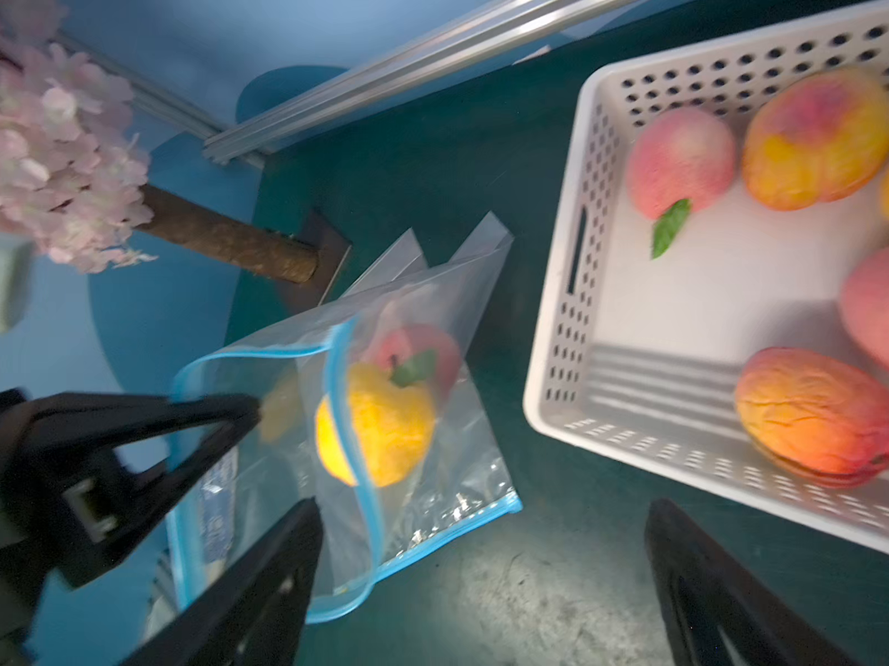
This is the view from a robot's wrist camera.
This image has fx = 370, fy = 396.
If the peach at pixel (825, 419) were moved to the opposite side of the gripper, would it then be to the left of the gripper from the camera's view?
yes
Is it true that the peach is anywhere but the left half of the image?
yes
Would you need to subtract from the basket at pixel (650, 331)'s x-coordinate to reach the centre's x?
yes
